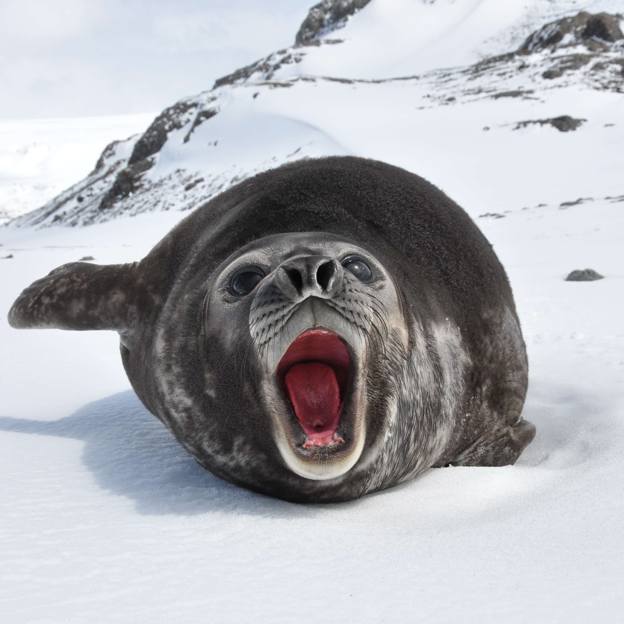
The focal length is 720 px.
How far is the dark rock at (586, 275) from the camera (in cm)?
725.4
